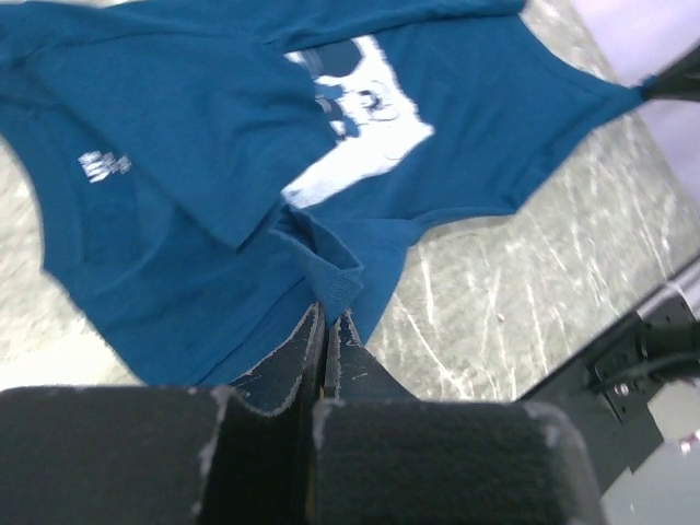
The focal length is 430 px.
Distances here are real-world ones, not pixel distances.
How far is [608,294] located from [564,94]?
0.873 ft

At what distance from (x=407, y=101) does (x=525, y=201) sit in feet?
0.571

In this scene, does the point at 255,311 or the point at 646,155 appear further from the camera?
the point at 646,155

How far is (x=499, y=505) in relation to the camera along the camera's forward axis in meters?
0.029

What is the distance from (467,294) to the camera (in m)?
0.420

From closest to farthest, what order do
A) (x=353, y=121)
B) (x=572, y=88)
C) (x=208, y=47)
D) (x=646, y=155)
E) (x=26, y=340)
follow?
(x=26, y=340)
(x=208, y=47)
(x=353, y=121)
(x=572, y=88)
(x=646, y=155)

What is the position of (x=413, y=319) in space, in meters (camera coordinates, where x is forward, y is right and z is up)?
(0.389, 0.060, -0.050)

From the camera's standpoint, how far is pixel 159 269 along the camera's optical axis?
1.008 ft

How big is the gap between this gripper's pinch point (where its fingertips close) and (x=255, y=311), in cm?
19.5

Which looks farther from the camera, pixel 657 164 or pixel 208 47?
pixel 657 164

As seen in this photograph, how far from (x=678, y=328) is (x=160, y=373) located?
498mm

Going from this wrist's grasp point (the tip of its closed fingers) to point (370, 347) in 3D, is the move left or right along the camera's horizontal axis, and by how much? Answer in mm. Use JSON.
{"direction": "right", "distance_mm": 25}

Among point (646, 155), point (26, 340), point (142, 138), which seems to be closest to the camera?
point (26, 340)

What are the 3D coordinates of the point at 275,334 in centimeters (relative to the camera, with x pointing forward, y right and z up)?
(33.3, -5.7, -5.4)

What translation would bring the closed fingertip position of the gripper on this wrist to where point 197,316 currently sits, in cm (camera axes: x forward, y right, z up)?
(16.4, -10.5, -2.0)

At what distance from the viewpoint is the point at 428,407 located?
33 millimetres

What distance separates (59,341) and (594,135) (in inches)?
25.33

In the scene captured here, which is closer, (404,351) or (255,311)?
(255,311)

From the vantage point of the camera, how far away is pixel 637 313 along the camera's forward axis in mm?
503

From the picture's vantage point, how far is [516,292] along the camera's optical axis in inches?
17.52

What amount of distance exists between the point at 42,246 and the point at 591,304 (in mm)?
526

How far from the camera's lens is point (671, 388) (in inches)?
19.21

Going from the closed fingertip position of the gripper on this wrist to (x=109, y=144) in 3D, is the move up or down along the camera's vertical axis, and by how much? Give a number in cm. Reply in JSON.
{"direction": "up", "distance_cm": 11.0}

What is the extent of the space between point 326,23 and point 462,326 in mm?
336

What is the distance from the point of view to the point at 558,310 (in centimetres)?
46.0

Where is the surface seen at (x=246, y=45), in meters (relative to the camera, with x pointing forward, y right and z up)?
(0.386, -0.092, 0.200)

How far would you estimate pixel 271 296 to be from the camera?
340mm
